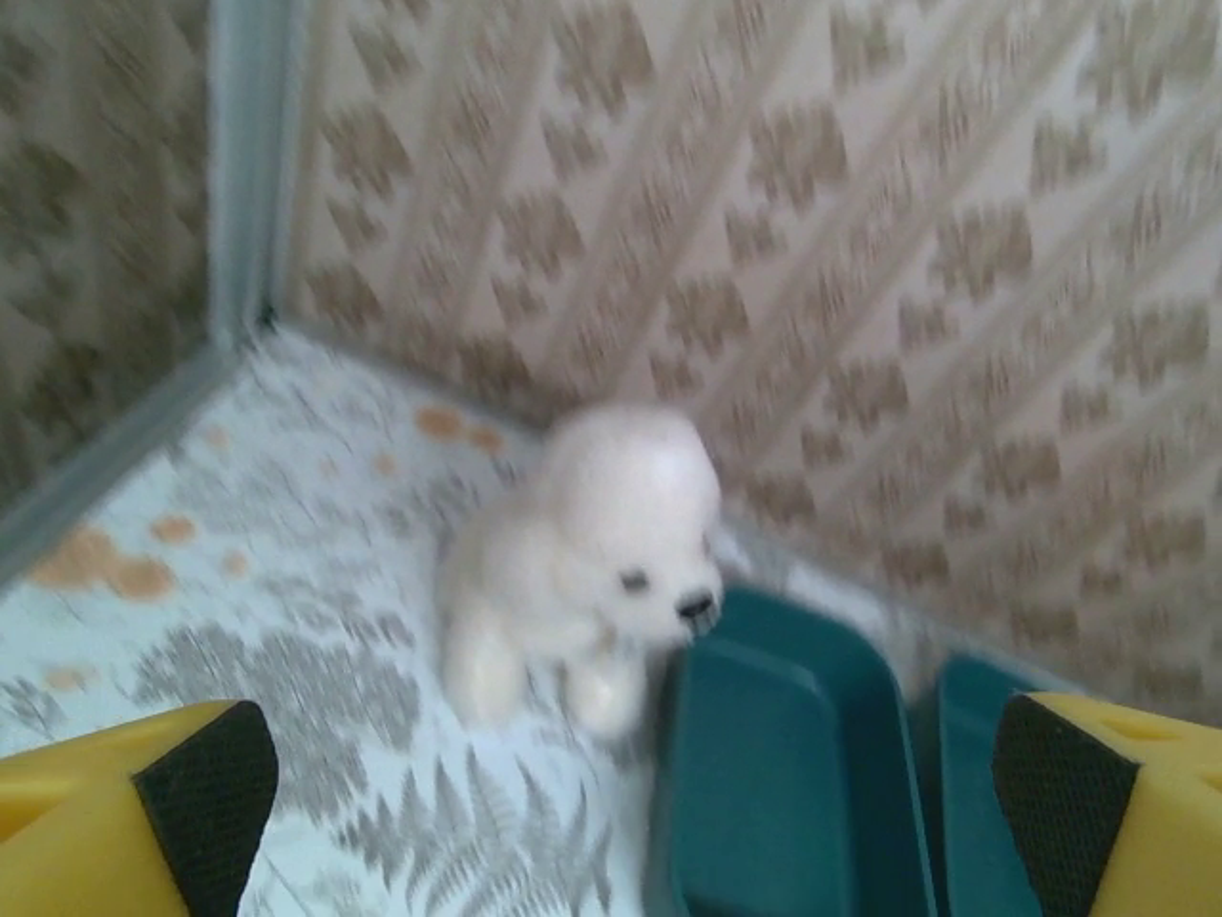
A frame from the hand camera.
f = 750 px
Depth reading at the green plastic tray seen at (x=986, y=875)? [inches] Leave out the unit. 20.4
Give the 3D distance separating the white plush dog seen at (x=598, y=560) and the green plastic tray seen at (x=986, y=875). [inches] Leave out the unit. 15.5
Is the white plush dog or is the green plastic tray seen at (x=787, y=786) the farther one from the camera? green plastic tray
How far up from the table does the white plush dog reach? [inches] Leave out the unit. 8.6
